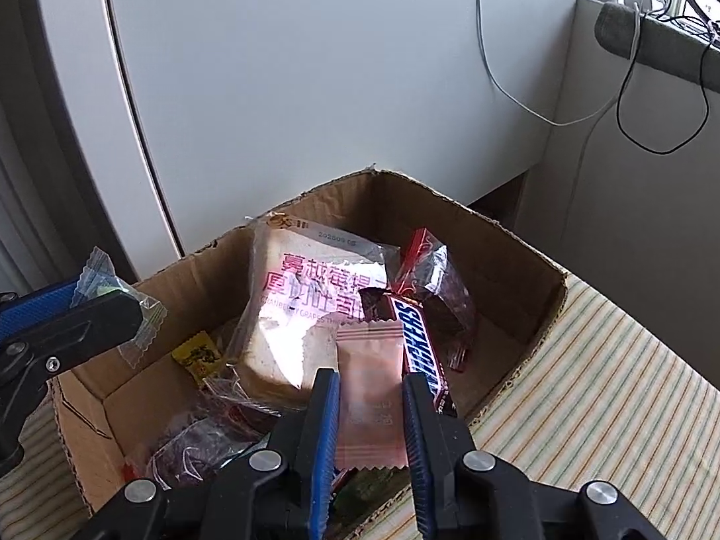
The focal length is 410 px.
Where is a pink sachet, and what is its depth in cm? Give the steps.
Position in the image: (372, 347)
Edge pixels: (367, 322), (371, 467)
Size in pixels = sqrt((371 - 367)^2 + (467 - 322)^2) = 145 px
True size: about 4.6 cm
Depth = focal length * true size / size in pixels = 410 * 4.6 / 145 = 13.0 cm
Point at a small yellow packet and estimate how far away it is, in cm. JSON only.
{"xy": [199, 356], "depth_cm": 22.6}
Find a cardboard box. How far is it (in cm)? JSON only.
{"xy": [111, 406], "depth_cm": 20.9}
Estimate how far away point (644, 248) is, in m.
0.554
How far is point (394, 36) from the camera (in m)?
0.311
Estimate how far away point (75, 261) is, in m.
0.346
